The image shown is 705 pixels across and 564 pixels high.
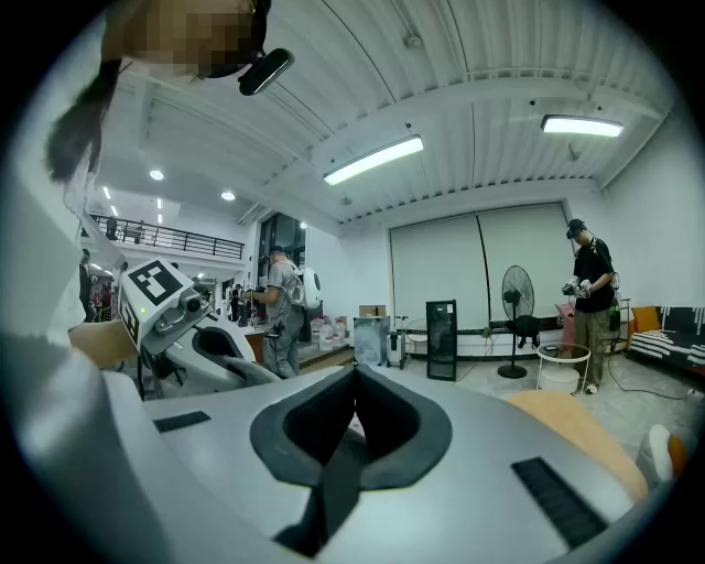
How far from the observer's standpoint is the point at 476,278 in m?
2.61

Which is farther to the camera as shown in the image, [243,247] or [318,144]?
[243,247]

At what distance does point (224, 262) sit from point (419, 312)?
7658mm

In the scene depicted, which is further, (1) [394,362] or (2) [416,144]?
(1) [394,362]

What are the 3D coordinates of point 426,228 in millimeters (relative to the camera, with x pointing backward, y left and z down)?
(-3141, -1440, -1118)

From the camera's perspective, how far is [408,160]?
1982 mm

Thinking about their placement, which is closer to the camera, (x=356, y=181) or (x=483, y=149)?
(x=483, y=149)

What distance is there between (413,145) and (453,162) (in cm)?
110.7

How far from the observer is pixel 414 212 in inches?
118.67

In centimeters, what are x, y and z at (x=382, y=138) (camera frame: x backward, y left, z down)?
(-156.6, -31.0, -170.5)

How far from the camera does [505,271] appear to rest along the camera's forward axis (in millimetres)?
2336

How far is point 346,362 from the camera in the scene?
2684mm

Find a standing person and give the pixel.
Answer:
(594,288)

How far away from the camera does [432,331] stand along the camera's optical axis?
2.06m

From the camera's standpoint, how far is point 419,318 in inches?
122.67

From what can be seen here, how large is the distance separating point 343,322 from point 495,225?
3669mm

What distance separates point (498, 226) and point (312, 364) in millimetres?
4062

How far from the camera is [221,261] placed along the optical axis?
19.405 feet
